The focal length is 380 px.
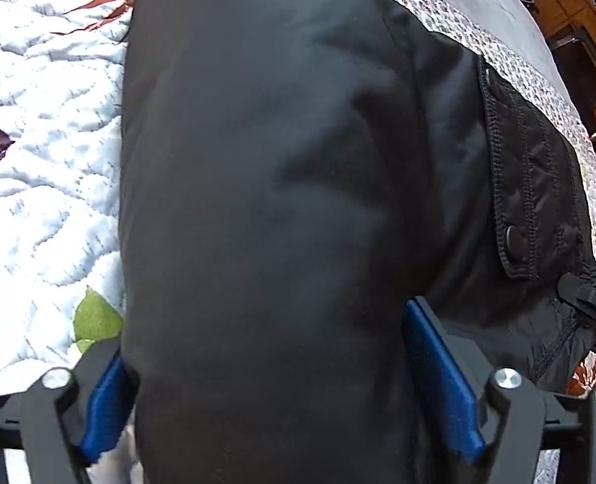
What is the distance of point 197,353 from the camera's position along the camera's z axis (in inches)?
3.10

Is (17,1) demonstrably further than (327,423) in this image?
Yes

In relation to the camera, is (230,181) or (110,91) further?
(110,91)

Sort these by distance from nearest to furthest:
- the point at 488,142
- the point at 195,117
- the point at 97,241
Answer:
the point at 195,117
the point at 97,241
the point at 488,142

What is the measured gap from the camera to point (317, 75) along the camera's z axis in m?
0.103

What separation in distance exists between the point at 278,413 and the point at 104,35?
0.165 meters

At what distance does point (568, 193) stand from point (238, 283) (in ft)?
0.747

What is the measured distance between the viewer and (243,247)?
0.086 m

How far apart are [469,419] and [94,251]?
0.119 m

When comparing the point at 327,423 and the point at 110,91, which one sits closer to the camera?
the point at 327,423

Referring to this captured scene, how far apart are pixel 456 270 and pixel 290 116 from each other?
0.089 m

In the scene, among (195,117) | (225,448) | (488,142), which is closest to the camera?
(225,448)

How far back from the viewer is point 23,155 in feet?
0.348

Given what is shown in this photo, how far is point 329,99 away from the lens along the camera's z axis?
0.101m

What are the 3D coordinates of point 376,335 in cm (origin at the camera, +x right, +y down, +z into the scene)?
(2.0, 2.4, 9.3)

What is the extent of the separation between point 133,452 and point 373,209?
0.104 meters

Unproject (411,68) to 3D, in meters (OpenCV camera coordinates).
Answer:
(0.045, -0.067, 0.132)

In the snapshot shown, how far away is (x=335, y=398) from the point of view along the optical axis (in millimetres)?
81

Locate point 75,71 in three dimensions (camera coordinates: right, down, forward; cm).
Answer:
(-9.2, -6.9, 12.5)

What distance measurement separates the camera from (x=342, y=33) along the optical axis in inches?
4.38

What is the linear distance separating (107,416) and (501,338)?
15.9 centimetres

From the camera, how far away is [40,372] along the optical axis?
0.302 feet

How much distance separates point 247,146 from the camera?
9.2 cm
